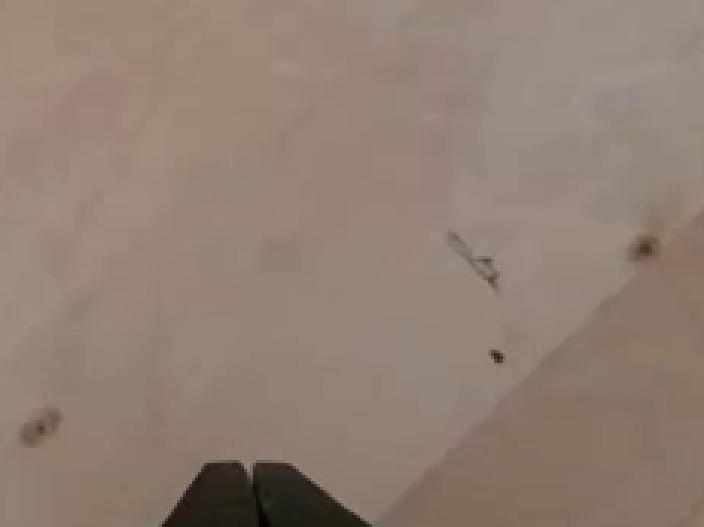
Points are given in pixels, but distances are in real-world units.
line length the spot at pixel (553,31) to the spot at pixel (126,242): 7cm
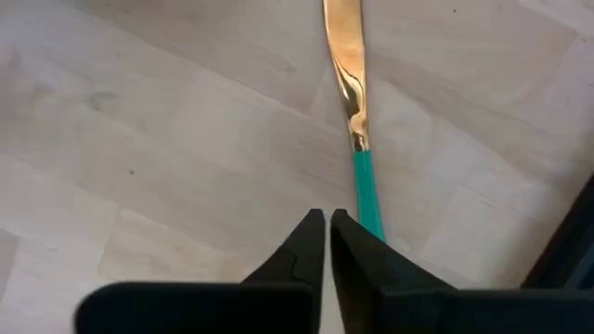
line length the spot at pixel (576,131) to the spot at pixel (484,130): 5cm
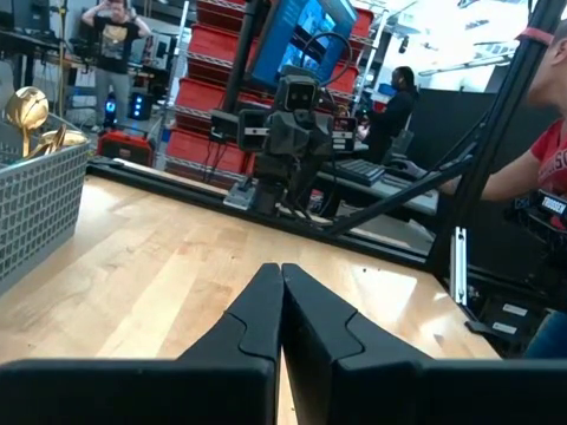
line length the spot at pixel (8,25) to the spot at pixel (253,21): 277cm
